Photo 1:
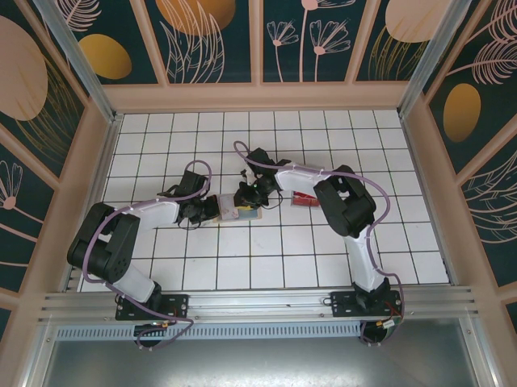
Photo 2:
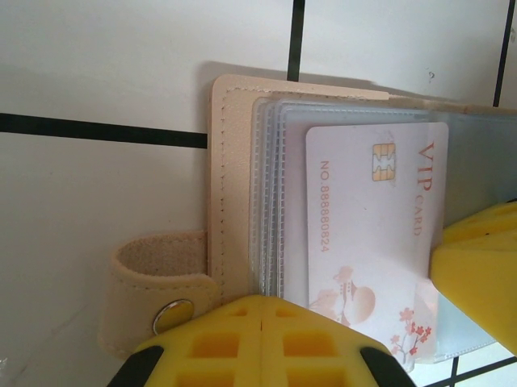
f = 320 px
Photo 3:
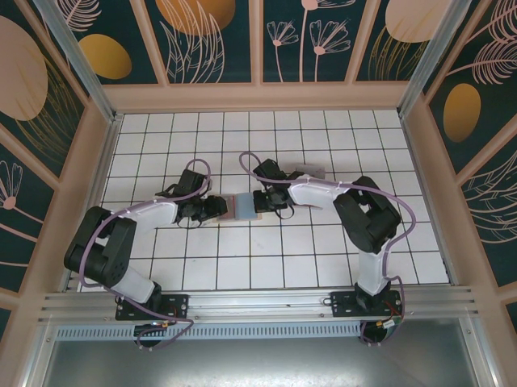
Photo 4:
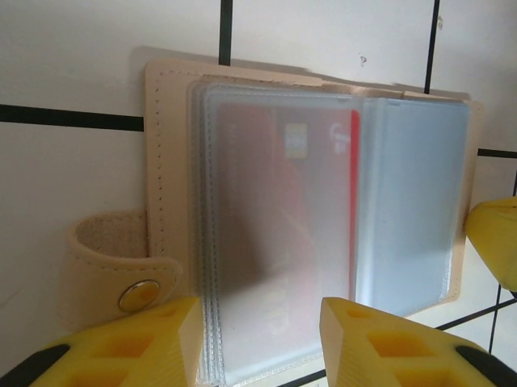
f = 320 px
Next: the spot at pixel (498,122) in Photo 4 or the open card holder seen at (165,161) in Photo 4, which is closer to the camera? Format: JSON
{"answer": "open card holder seen at (165,161) in Photo 4"}
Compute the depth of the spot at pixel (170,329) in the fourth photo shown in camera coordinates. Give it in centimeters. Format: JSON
{"answer_cm": 7.1}
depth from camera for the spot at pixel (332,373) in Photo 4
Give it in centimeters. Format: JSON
{"answer_cm": 8.2}
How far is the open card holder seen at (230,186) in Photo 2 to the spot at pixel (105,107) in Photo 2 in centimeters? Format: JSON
{"answer_cm": 3.6}
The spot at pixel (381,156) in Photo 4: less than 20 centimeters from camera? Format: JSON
{"answer": true}
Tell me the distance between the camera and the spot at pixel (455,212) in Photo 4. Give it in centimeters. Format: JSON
{"answer_cm": 15.8}
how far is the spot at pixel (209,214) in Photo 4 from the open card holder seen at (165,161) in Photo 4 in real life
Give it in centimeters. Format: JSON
{"answer_cm": 2.0}
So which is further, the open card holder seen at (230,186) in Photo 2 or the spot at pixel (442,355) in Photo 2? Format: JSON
{"answer": "spot at pixel (442,355) in Photo 2"}
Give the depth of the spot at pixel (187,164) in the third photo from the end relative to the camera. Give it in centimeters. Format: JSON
{"answer_cm": 8.4}
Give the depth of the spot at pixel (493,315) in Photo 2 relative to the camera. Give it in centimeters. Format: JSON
{"answer_cm": 9.0}
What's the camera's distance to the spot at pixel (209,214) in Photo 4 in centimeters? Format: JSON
{"answer_cm": 9.5}
